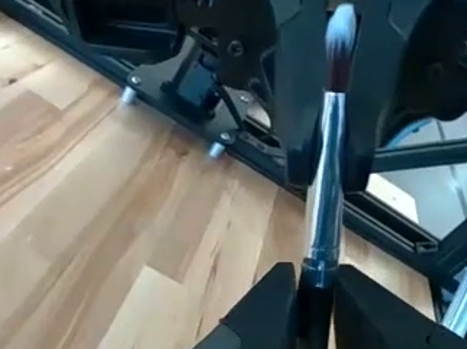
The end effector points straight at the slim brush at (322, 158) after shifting 0.1 centimetres to the left and 3.2 centimetres up.
